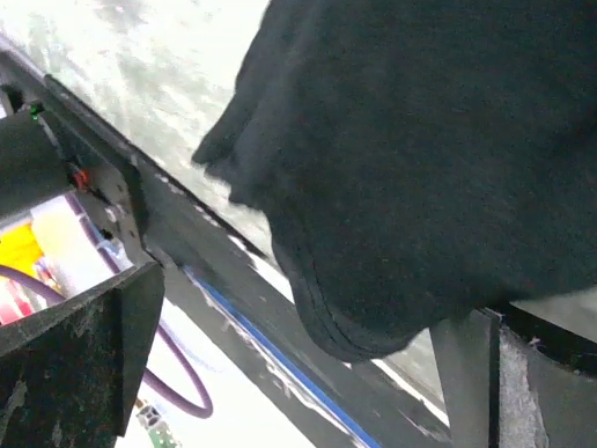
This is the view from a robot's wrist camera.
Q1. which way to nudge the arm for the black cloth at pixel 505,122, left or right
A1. Pretty sure it's right.

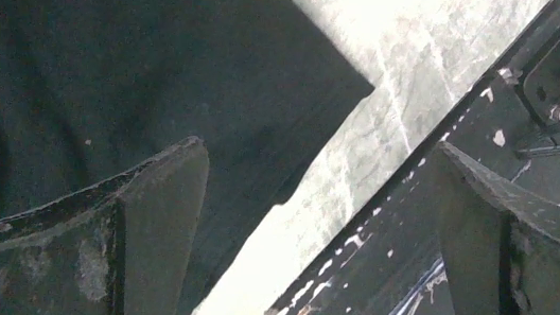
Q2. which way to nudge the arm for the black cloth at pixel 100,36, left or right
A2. Pretty sure it's left.

